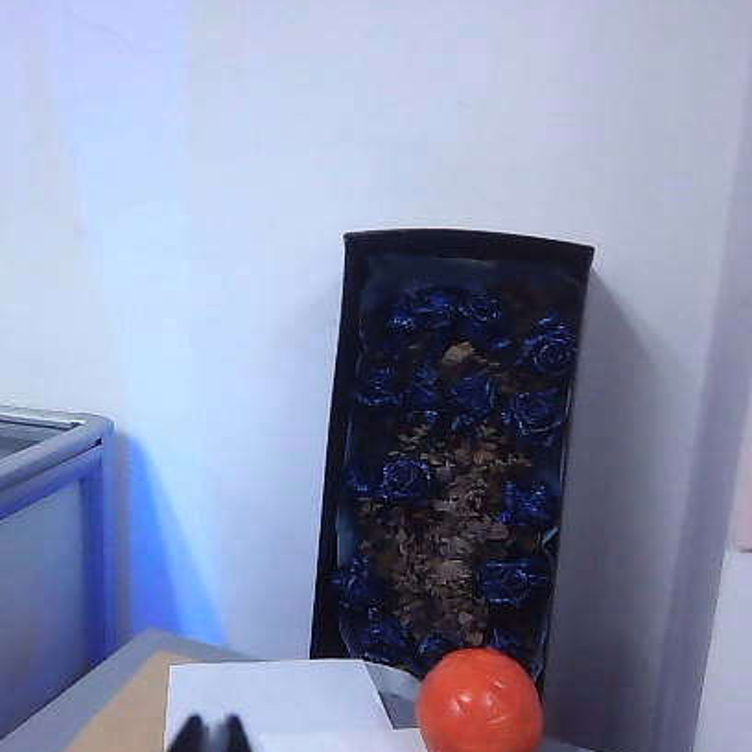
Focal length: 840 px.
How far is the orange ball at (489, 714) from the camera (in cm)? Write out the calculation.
Real span ≈ 7.7 cm
Edge pixels: (415, 714), (544, 714)
Apparent span = 544 − 415 = 129 px
Distance from the camera = focal length × real span / apparent span = 840 × 7.7 / 129 = 50.1 cm
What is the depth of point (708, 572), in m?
0.674
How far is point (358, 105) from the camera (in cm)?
81.9
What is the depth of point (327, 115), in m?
0.831
